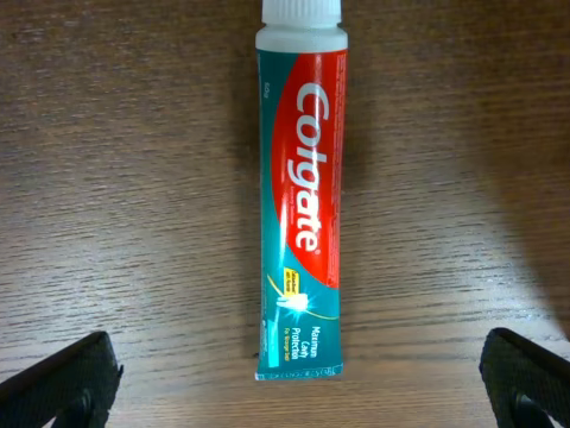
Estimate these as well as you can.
If the end effector wanted to touch the toothpaste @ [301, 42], how should it shift along each of its own axes? Report lengths in mm. Reply in plain English.
Answer:
0 millimetres to the right, 69 millimetres up and 21 millimetres forward from the fingertips.
